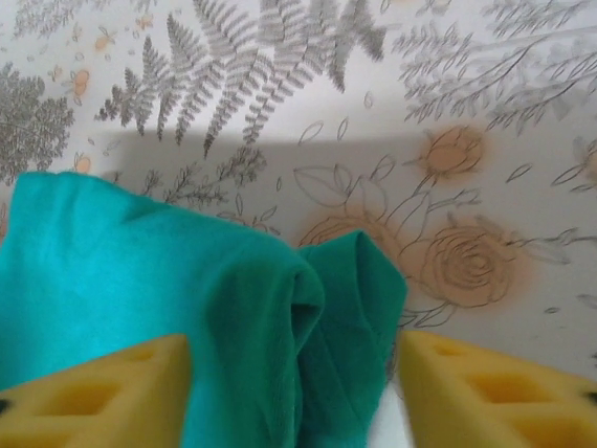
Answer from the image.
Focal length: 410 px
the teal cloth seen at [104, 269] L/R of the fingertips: left
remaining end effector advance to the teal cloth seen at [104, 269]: 1.1 inches
